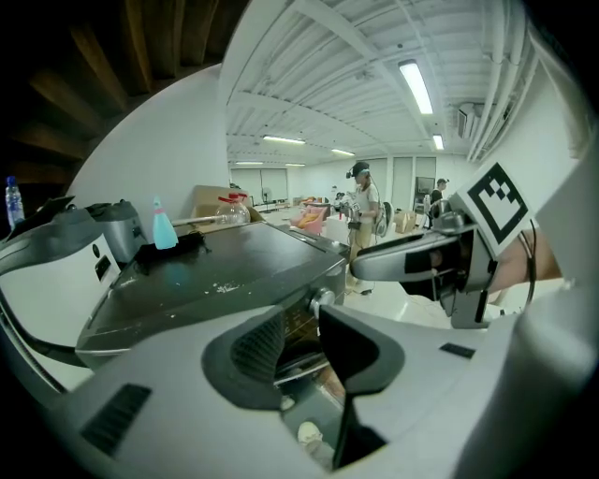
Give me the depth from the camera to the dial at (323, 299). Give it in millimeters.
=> 259 millimeters.
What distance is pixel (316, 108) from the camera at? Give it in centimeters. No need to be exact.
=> 216 centimeters.
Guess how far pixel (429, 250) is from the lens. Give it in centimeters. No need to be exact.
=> 9 centimeters.
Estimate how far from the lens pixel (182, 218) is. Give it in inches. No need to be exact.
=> 46 inches.
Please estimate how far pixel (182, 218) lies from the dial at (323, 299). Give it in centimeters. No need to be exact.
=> 154 centimeters.
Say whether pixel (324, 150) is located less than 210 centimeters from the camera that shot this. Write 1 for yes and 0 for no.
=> 0
